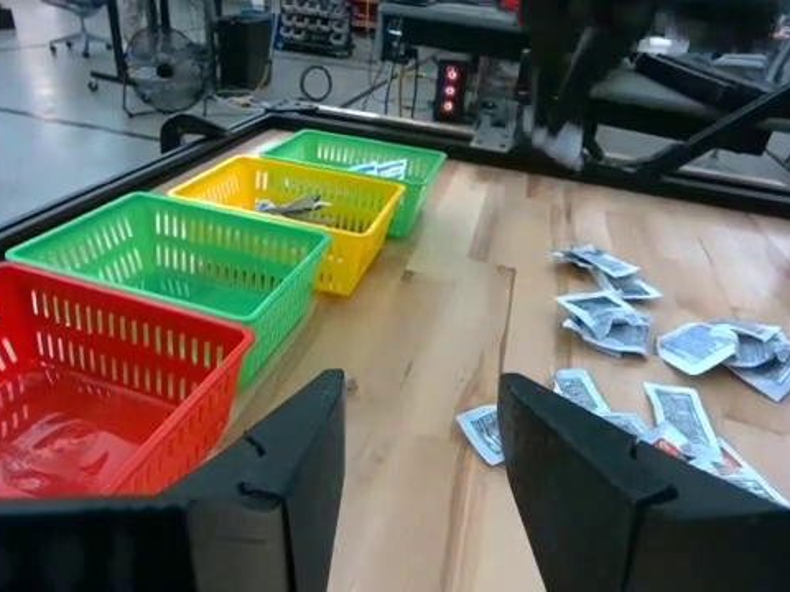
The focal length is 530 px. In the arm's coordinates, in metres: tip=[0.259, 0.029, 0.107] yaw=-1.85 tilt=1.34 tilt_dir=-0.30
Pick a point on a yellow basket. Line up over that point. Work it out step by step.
Yellow basket: at (247, 180)
Going straight down, the gripper lands: below the image
Gap right in the image ≈ -0.122 m
Gap up in the image ≈ 0.381 m
Image right, in the arm's axes = (cos(yaw), sin(yaw)) = (cos(-1.85), sin(-1.85)) = (-0.276, -0.961)
Image up, in the arm's axes = (-sin(yaw), cos(yaw)) = (0.961, -0.276)
Move = gap right * image right + gap up * image up = -0.122 * (-0.276, -0.961) + 0.381 * (0.961, -0.276) = (0.400, 0.012) m
Goal = tip + move = (0.259, 0.029) + (0.400, 0.012) = (0.659, 0.041) m
Distance to move = sqrt(0.400^2 + 0.012^2) = 0.400 m
Lined up before the move (within 0.02 m)? 0.400 >= 0.02, so no
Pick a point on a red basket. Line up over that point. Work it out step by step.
Red basket: at (41, 385)
Going straight down, the gripper lands: below the image
Gap right in the image ≈ -0.182 m
Gap up in the image ≈ 0.133 m
Image right, in the arm's axes = (cos(yaw), sin(yaw)) = (cos(-1.85), sin(-1.85)) = (-0.276, -0.961)
Image up, in the arm's axes = (-sin(yaw), cos(yaw)) = (0.961, -0.276)
Move = gap right * image right + gap up * image up = -0.182 * (-0.276, -0.961) + 0.133 * (0.961, -0.276) = (0.178, 0.138) m
Goal = tip + move = (0.259, 0.029) + (0.178, 0.138) = (0.437, 0.167) m
Distance to move = sqrt(0.178^2 + 0.138^2) = 0.225 m
Lined up before the move (within 0.02 m)? 0.225 >= 0.02, so no
